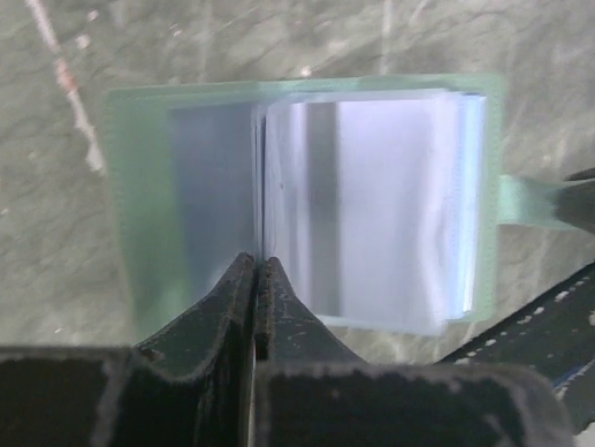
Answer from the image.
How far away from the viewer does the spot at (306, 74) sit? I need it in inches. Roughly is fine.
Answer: 8
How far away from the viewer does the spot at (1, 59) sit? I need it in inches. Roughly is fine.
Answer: 6
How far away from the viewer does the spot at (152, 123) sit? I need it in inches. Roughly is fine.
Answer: 7
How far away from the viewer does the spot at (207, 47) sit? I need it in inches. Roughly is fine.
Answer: 7
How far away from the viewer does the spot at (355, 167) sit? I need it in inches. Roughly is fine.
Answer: 8
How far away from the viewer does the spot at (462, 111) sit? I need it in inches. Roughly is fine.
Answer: 8
